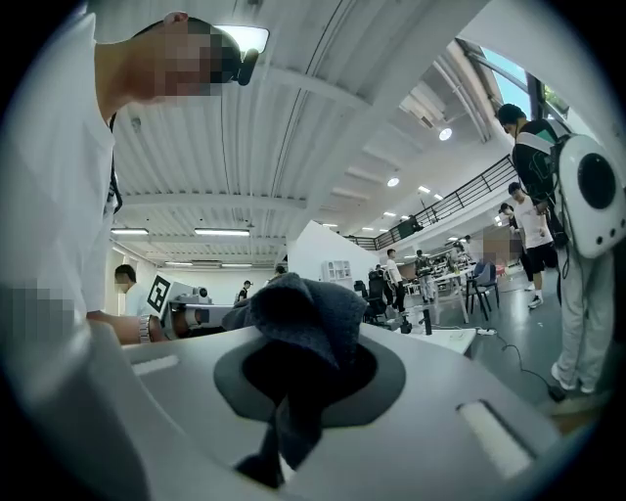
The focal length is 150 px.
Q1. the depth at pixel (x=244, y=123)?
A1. 1.25 meters

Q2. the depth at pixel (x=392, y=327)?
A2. 2.38 meters

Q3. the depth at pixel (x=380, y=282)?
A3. 2.73 meters

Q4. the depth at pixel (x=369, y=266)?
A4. 5.90 meters

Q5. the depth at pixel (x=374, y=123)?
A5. 1.21 meters

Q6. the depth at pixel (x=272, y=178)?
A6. 2.14 meters

